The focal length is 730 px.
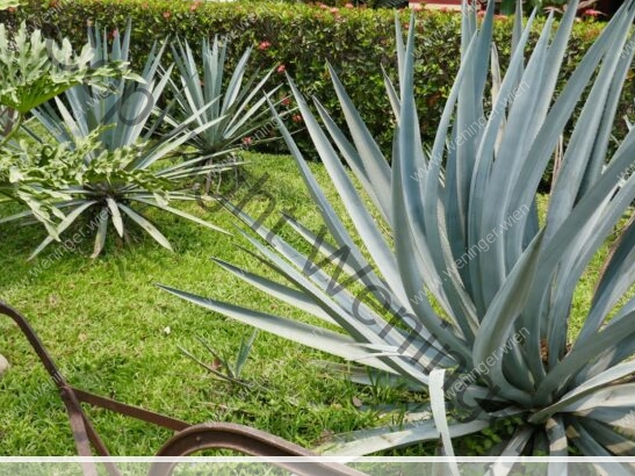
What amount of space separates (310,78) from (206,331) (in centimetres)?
382

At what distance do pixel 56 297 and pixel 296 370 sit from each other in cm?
143

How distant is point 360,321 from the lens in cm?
219

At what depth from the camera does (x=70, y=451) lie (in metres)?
2.44

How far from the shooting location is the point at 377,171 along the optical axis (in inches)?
93.8

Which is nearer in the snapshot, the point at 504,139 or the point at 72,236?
the point at 504,139

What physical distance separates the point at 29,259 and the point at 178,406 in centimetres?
148

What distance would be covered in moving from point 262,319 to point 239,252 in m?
2.23

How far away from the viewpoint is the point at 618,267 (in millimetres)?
2052

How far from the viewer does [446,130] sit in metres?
2.18

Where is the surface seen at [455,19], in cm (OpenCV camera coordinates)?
(112, -178, 594)

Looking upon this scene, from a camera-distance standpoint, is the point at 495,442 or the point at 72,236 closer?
the point at 495,442

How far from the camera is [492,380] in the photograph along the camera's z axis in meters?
1.99

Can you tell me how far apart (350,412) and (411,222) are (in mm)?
800

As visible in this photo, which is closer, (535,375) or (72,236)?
(535,375)

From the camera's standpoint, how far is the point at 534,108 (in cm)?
210

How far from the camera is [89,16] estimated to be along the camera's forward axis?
718 centimetres

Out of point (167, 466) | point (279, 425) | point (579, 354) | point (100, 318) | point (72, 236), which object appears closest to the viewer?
point (167, 466)

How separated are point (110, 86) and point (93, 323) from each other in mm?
1695

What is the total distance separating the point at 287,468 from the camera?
1155mm

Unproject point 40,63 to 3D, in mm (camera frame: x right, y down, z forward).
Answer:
(-963, -606, 2517)

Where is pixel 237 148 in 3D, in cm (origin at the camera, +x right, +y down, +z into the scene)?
(-58, -65, 528)

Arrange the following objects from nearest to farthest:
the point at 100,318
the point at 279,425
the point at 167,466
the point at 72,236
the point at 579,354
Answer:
the point at 167,466
the point at 579,354
the point at 279,425
the point at 100,318
the point at 72,236
